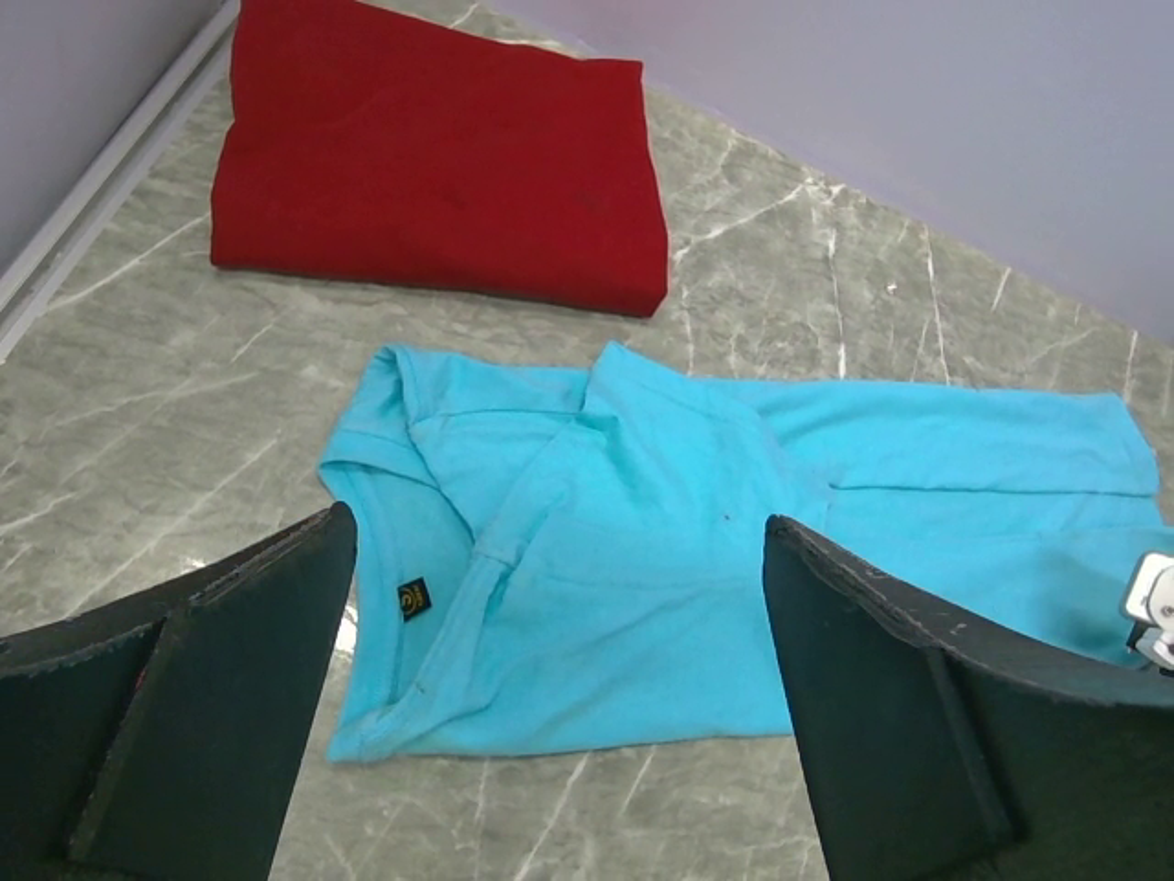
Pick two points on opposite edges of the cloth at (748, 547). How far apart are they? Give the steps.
Real size ≈ 22.0 cm
Opposite edges: (743, 382), (754, 734)
Size in the image = √((754 − 743)² + (734 − 382)²) = 352 px
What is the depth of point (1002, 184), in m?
0.583
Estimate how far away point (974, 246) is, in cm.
63.8
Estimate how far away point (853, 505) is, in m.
0.479
